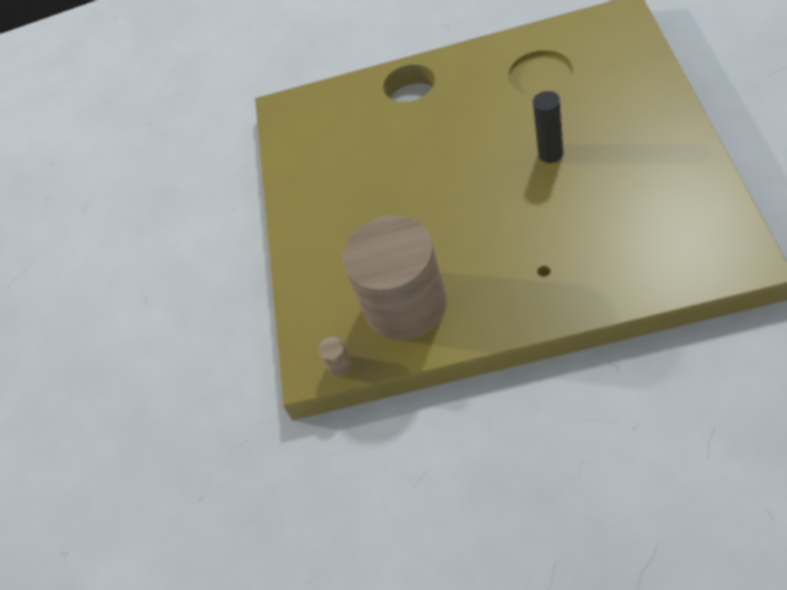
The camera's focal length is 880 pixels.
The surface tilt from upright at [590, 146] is 90°.
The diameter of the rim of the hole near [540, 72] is 3.1 cm.
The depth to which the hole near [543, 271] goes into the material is 0.4 cm.
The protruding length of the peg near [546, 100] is 3.2 cm.
